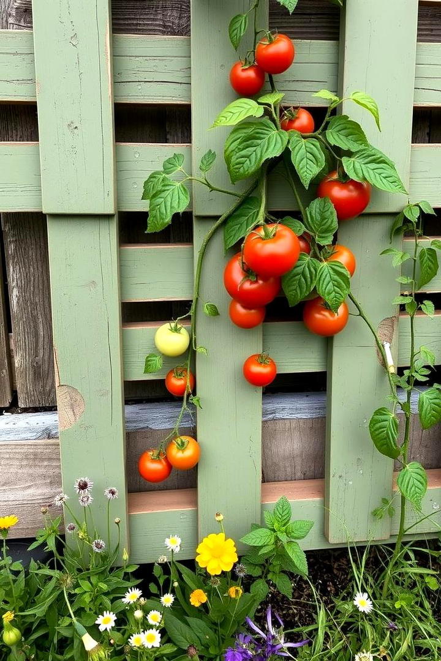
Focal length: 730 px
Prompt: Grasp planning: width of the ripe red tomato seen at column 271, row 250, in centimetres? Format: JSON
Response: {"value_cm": 6.2}

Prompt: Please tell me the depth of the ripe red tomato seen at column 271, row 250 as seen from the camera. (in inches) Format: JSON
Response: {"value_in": 30.6}

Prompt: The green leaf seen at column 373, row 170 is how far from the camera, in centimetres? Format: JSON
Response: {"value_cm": 83.0}

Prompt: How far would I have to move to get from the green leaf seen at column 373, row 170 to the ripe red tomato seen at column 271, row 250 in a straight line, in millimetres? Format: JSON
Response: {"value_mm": 163}

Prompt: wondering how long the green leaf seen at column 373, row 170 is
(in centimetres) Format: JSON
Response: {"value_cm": 8.1}

